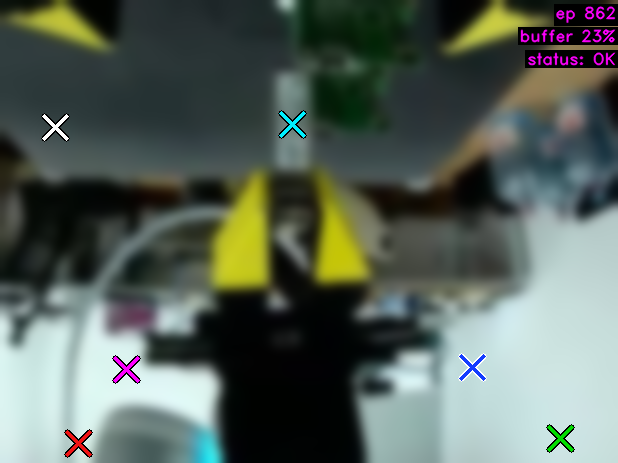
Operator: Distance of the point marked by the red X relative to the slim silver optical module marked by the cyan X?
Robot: About 3.30 m.
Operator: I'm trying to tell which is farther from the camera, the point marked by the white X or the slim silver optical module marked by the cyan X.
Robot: The more distant is the point marked by the white X.
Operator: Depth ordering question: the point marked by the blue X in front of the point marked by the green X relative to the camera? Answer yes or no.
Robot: no
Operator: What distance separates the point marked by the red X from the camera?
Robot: About 2.56 m.
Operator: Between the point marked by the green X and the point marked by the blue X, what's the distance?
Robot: The distance is about 1.09 m.
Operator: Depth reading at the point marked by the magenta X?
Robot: The depth is 2.79 m.
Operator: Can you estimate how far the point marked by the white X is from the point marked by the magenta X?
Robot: It's about 2.69 m.
